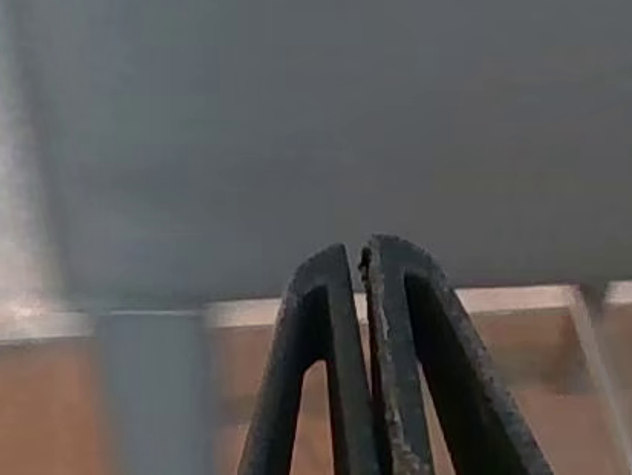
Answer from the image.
Out of the point at [326, 224] and the point at [620, 371], the one further from the camera is the point at [620, 371].
From where the picture was taken, the point at [283, 29] is about 23.9 centimeters away.
Of the two, the point at [112, 28] and the point at [618, 203], the farther is the point at [618, 203].
The camera depth at the point at [236, 77] is 24.6 centimeters.
The camera is separated from the point at [406, 123] by 26.0 centimeters.
Measured point to point, the point at [112, 28] and the point at [406, 123] are 7.8 centimeters apart.
